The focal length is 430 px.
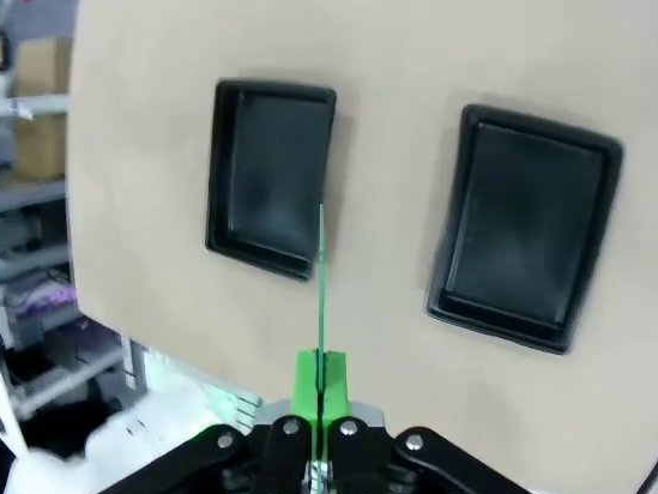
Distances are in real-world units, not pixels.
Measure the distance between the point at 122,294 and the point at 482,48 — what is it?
1.904ft

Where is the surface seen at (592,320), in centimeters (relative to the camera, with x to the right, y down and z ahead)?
(24.6, 6.6, 34.3)

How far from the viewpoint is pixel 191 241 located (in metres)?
0.518

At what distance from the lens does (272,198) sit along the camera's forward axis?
45.4 cm

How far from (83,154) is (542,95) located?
61.7 cm

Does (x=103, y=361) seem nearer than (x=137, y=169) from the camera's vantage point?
No

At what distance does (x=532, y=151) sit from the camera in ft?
1.103

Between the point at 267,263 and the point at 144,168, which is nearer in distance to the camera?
the point at 267,263

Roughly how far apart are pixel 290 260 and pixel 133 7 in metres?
0.411

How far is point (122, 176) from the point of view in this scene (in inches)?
21.58

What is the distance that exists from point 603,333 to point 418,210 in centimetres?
21.5

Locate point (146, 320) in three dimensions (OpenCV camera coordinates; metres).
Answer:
(-0.270, 0.109, 0.592)

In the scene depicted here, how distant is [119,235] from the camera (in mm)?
577

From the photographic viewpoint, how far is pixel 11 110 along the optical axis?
1.166 meters

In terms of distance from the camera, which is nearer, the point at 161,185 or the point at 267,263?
the point at 267,263

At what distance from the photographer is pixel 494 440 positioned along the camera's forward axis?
1.339 ft

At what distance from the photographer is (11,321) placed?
1.354 metres
